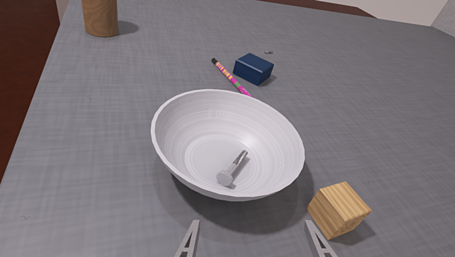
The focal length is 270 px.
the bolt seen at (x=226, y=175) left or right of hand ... Left
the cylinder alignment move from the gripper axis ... 0.206m to the left / 0.134m up
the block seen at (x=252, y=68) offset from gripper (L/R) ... 0.015m to the right
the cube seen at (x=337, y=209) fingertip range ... 0.084m
